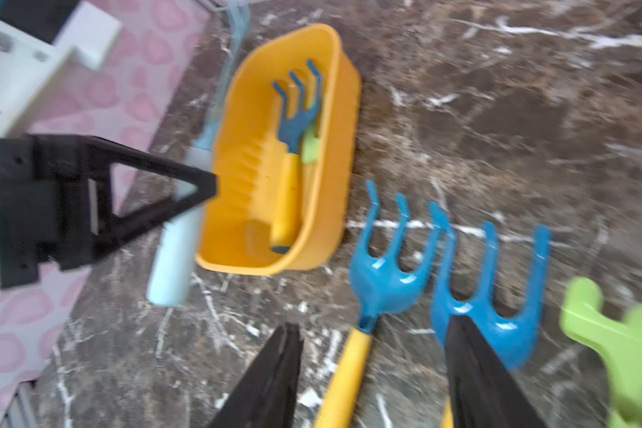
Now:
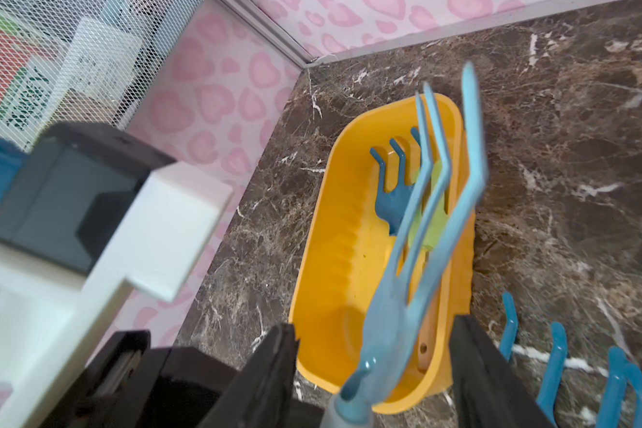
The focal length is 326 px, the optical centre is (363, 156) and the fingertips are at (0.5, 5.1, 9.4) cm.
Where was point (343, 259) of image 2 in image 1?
[246, 180]
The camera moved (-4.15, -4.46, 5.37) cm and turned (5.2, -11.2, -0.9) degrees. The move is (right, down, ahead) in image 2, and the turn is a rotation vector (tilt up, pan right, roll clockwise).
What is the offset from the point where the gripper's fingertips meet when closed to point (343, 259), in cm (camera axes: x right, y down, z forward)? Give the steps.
Match in image 1: (246, 180)
Lens distortion: small, but non-square pixels can throw off triangulation
Estimated depth: about 35.4 cm
Right of the camera: about -2.3 cm
Down from the camera: about 10.5 cm
Offset = (right, down, depth) - fingertips = (-2.3, 10.5, 35.4) - (0.5, 5.1, 9.4) = (-2.8, 5.4, 26.0) cm
Is that point where the fingertips would close? no
